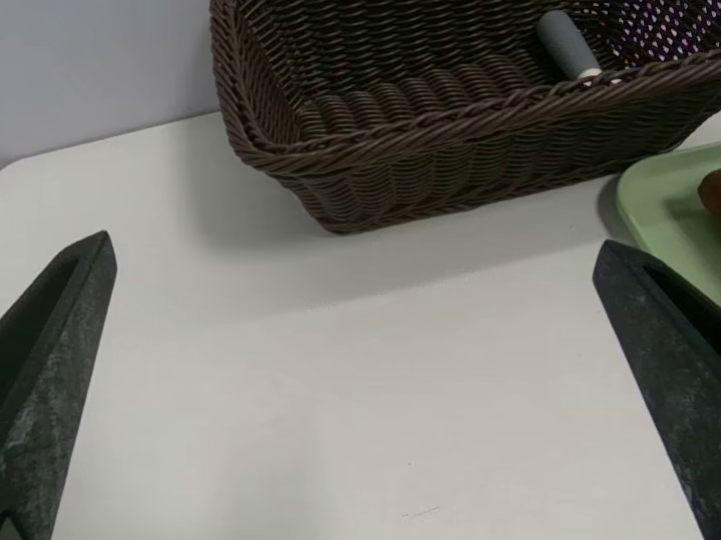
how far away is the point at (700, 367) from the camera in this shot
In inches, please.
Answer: 3.6 inches
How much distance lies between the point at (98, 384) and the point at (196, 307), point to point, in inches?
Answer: 2.8 inches
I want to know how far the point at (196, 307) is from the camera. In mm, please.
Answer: 386 millimetres
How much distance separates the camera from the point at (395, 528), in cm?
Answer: 29.6 centimetres
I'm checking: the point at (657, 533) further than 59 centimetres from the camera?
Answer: No
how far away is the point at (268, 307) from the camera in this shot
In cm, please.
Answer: 38.0 centimetres
